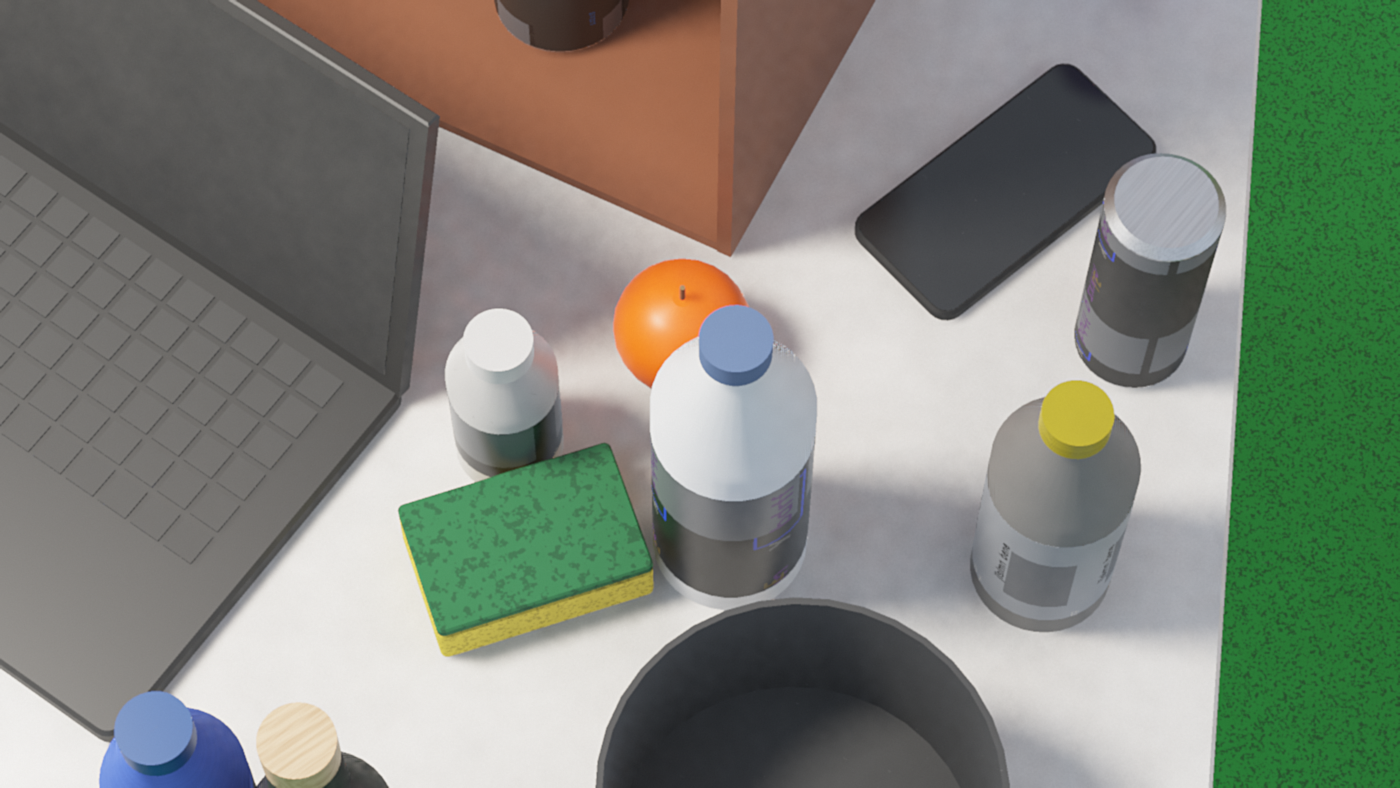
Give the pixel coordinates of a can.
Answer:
(1148,269)

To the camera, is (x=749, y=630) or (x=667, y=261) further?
(x=667, y=261)

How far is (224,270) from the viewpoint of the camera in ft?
5.162

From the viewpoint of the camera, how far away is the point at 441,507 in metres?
1.508

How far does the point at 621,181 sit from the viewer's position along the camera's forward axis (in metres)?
1.608

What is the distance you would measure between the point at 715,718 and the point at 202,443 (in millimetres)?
267

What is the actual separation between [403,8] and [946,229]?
288 mm

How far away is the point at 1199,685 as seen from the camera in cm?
150.7

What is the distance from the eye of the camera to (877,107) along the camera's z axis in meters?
1.635

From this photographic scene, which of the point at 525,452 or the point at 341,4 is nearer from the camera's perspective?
the point at 525,452

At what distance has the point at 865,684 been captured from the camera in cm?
148.2

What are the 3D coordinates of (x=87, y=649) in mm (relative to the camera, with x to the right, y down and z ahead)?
(-271, 113, 1499)

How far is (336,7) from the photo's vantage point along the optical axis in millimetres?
1650

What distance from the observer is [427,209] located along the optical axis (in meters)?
1.454

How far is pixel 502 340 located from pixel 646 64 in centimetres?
23.0

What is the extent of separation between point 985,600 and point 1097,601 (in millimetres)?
50

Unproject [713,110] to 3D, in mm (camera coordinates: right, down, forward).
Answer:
(6, -136, 1625)

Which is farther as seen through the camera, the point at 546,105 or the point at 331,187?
the point at 546,105
